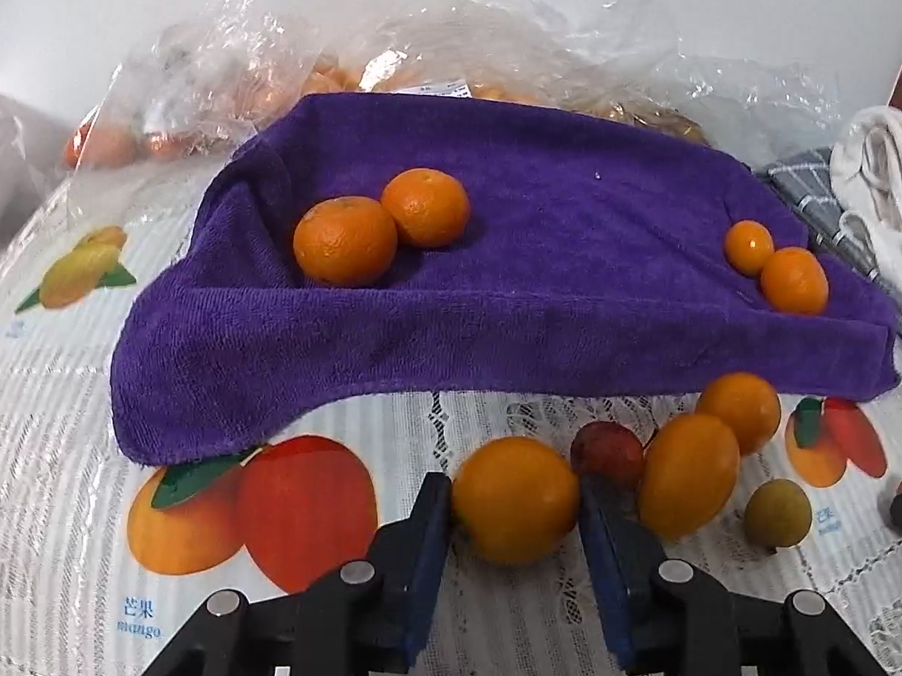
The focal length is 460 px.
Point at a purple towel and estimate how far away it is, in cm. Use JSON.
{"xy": [522, 272], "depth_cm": 19.6}
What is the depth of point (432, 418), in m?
0.146
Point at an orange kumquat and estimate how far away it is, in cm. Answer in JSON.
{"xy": [515, 498], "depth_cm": 10.5}
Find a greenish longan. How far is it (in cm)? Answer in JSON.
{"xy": [779, 513], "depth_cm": 12.7}
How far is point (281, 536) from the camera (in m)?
0.109
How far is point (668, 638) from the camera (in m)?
0.063
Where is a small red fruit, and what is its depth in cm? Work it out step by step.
Location: (607, 453)
Edge pixels: (574, 439), (644, 463)
Apparent size = √((644 - 574)² + (463 - 439)²) = 74 px
True size ≈ 2.2 cm
Distance from the camera = focal length × true size / apparent size = 460 × 2.2 / 74 = 13.7 cm
